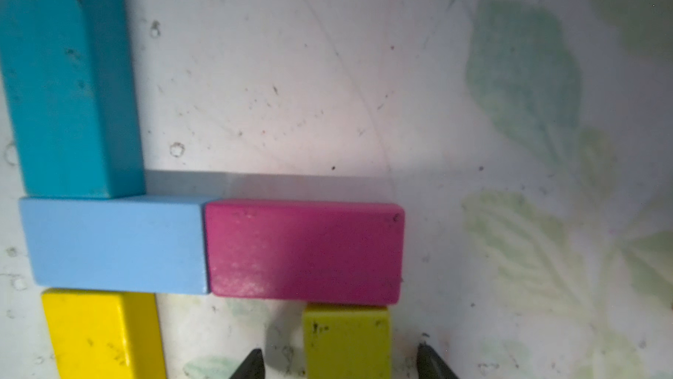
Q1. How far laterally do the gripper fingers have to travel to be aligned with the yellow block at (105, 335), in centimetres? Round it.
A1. 8 centimeters to the left

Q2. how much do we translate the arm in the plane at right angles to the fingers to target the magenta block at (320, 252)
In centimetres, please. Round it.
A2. 1 centimeter to the left and 4 centimeters up

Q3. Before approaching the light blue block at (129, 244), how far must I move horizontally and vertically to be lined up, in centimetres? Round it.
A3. 7 centimeters to the left and 4 centimeters up

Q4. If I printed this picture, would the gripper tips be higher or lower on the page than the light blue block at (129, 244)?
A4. lower

